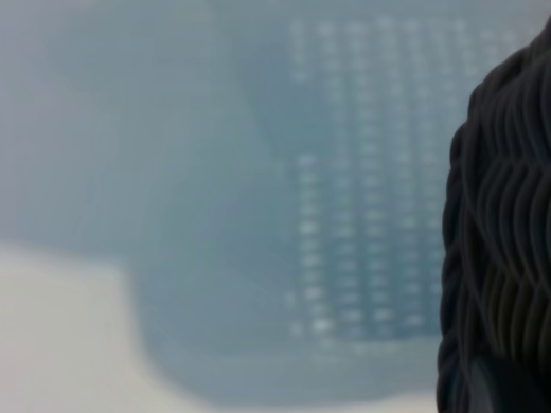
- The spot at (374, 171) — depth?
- Approximately 0.195 m.
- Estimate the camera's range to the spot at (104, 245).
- Looks like 0.173 m.
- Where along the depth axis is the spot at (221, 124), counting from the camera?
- Depth: 0.184 m.
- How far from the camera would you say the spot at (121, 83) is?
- The spot at (121, 83) sits about 0.177 m away.
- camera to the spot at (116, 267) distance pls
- Somewhere near 0.174 m.
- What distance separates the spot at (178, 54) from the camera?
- It's 0.182 m away.
